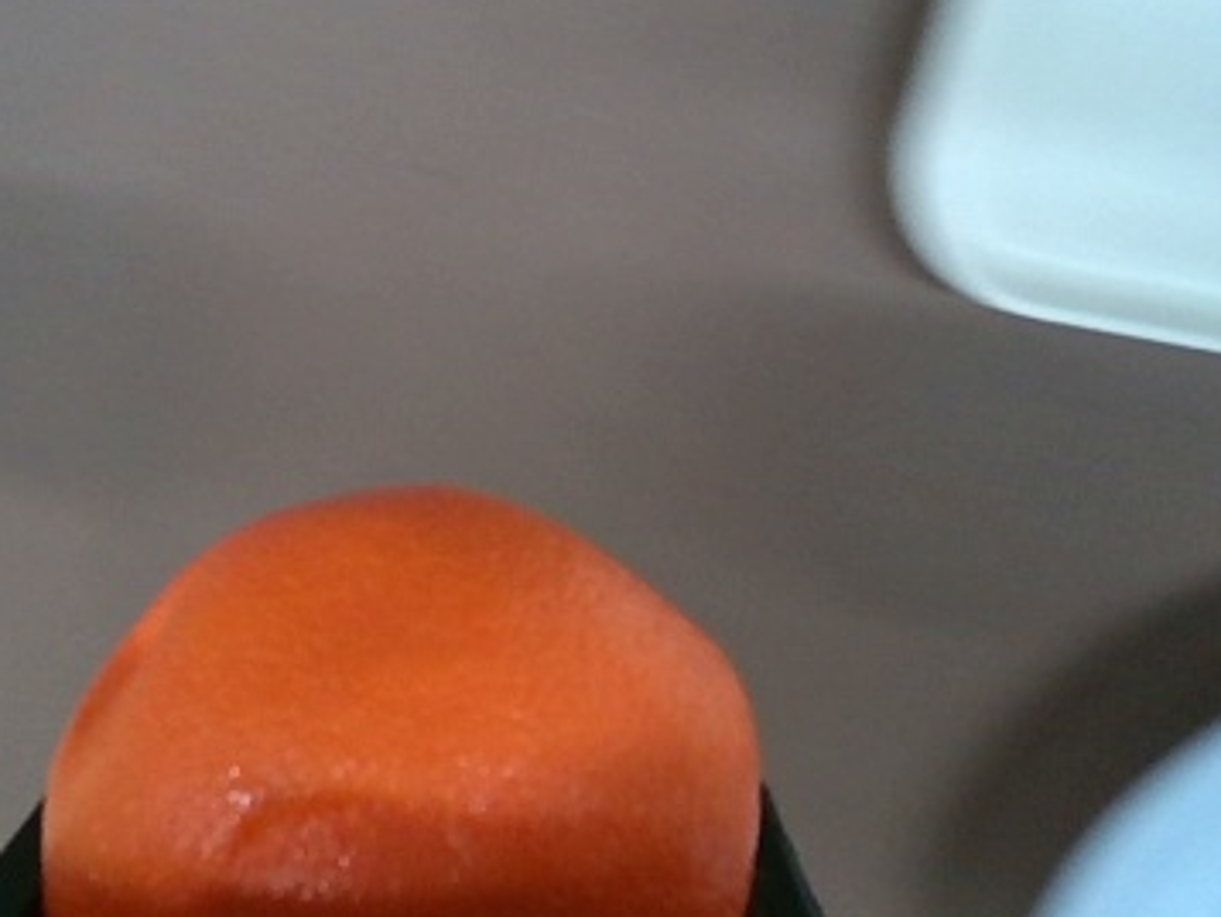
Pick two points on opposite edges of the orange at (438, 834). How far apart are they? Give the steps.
True size ≈ 6.5 cm
Opposite edges: (46, 834), (754, 834)
Size in pixels = 754 - 46 = 708 px
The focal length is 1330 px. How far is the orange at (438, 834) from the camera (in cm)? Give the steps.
Depth = focal length * true size / size in pixels = 1330 * 6.5 / 708 = 12.2 cm
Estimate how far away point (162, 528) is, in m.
0.32
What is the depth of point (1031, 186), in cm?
27.3
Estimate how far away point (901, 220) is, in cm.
28.0
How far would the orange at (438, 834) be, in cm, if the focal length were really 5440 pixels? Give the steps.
Depth = focal length * true size / size in pixels = 5440 * 6.5 / 708 = 49.9 cm
